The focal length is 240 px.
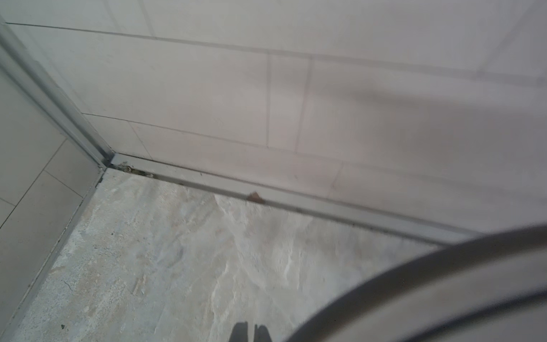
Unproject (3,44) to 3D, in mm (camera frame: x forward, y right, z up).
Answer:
(252, -304, 135)

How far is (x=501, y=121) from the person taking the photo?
0.230 meters

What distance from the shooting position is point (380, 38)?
197 mm

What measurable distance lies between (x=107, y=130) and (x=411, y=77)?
0.413m

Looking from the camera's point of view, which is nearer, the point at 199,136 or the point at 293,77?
the point at 293,77

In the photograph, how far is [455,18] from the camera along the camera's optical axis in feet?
0.592

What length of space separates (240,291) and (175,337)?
92 millimetres

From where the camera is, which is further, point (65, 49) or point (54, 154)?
point (54, 154)

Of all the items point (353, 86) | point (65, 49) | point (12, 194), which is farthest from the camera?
point (12, 194)

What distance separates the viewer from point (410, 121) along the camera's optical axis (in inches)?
9.80

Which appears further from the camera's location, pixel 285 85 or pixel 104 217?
pixel 104 217

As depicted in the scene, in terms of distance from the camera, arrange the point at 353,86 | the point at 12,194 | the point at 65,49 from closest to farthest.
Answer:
the point at 353,86
the point at 65,49
the point at 12,194

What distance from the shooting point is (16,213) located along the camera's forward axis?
0.975 feet

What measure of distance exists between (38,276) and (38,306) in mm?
88

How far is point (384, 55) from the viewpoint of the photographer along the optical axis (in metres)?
0.206

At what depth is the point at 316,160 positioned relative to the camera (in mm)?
321

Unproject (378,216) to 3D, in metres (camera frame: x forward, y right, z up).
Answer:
(0.363, 0.148, -0.064)

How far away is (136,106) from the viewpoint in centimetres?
31.4

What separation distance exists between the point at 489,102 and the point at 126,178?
44.5 centimetres

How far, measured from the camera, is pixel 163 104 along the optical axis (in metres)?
0.300

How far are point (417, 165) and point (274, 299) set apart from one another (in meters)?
0.222

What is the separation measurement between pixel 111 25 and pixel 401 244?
0.408 m

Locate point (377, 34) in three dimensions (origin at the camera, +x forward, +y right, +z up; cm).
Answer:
(19.5, 7.3, 9.1)
